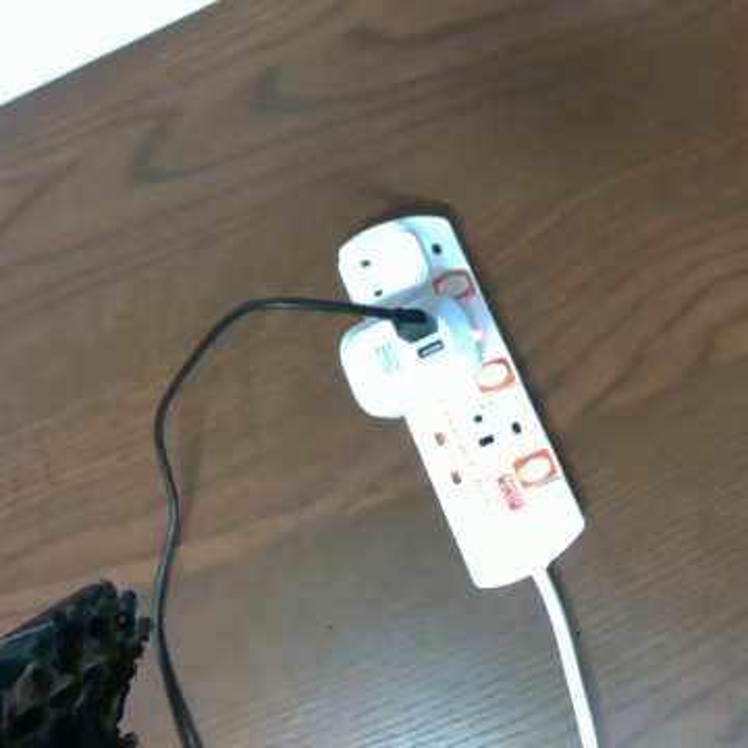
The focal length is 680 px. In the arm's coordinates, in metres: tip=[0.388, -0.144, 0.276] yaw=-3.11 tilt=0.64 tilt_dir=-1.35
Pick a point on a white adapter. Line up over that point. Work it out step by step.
White adapter: at (433, 375)
Spot straight below the gripper: (511, 536)
Gap right in the picture ≈ -0.037 m
Gap up in the picture ≈ 0.079 m
Picture right, in the arm's axes = (cos(yaw), sin(yaw)) = (cos(-3.11), sin(-3.11)) = (-1.000, -0.032)
Picture up, in the arm's axes = (-sin(yaw), cos(yaw)) = (0.032, -1.000)
Move = gap right · picture right + gap up · picture up = -0.037 · (-1.000, -0.032) + 0.079 · (0.032, -1.000) = (0.040, -0.078) m
Goal = tip + move = (0.388, -0.144) + (0.040, -0.078) = (0.428, -0.222) m
Distance to move = √(0.040² + (-0.078)²) = 0.088 m
Lined up already (within 0.02 m)? 0.088 ≥ 0.02, so no
